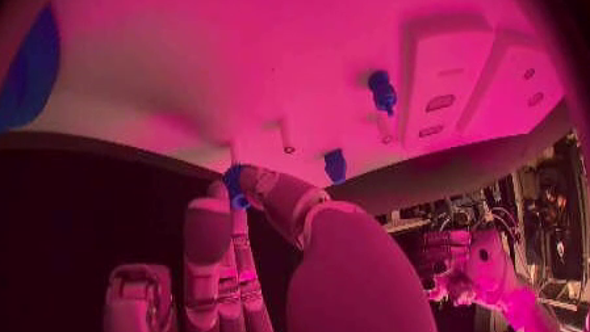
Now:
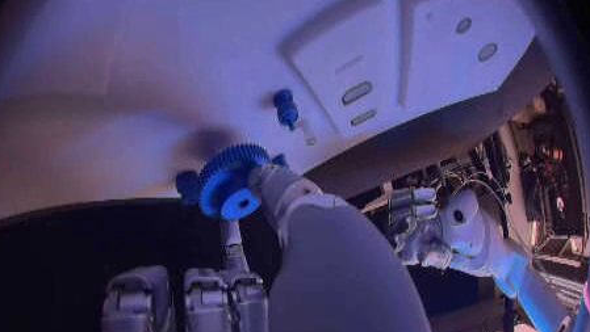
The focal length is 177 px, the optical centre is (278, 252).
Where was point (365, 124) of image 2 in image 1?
[428, 138]
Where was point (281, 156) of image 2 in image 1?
[338, 152]
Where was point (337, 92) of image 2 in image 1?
[428, 95]
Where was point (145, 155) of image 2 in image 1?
[202, 85]
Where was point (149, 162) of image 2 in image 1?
[202, 99]
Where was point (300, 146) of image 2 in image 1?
[361, 145]
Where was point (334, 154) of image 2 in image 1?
[383, 165]
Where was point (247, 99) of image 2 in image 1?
[351, 63]
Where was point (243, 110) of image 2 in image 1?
[339, 76]
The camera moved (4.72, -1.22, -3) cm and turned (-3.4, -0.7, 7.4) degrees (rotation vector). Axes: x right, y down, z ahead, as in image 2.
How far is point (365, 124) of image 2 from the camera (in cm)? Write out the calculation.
In image 1: (428, 138)
Lens distortion: too large to triangulate
Depth by eye ≈ 14.0 cm
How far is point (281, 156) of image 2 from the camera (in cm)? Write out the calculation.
In image 1: (338, 152)
Lens distortion: too large to triangulate
Depth by eye ≈ 17.5 cm
